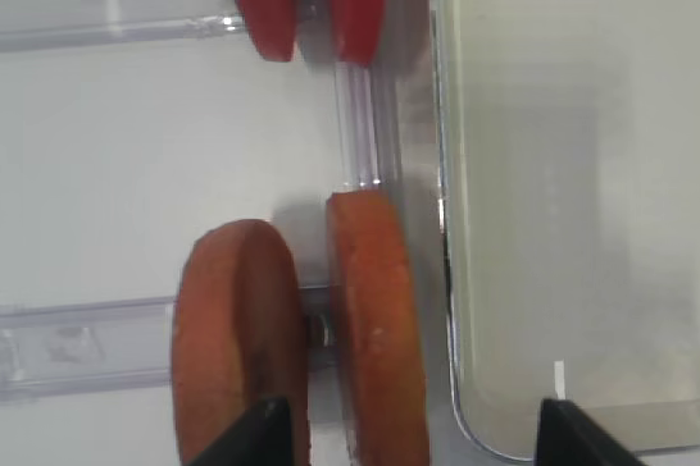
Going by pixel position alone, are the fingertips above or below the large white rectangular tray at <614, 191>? The fingertips appear below the large white rectangular tray at <614, 191> in the picture.
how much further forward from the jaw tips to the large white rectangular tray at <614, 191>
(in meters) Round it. Estimated 0.13 m.
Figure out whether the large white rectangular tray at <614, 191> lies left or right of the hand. Going by the photo, right.
